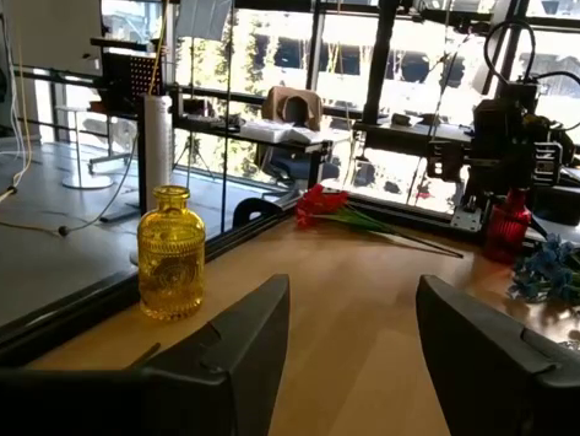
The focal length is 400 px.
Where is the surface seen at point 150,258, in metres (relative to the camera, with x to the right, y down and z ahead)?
(-0.129, 0.038, 0.381)

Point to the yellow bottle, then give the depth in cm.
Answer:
(171, 254), 37.8 cm

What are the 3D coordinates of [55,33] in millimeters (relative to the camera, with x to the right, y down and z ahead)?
(-1964, -1549, 3491)

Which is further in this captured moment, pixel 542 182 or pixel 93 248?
pixel 93 248

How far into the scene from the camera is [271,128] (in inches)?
87.60

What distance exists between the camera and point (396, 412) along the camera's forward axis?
0.32 m

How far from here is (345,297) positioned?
0.48m

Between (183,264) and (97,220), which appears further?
(97,220)

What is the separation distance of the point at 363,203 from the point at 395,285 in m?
0.34

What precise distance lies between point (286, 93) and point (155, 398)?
349.9cm

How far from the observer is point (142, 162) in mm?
2271

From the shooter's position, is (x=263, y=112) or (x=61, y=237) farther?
(x=263, y=112)

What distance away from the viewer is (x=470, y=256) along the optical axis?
0.65 m

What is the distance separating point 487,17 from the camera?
46.11 inches

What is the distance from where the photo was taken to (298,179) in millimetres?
3231

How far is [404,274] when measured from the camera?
0.56 metres

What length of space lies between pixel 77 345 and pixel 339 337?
239 mm

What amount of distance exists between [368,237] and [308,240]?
0.365 feet
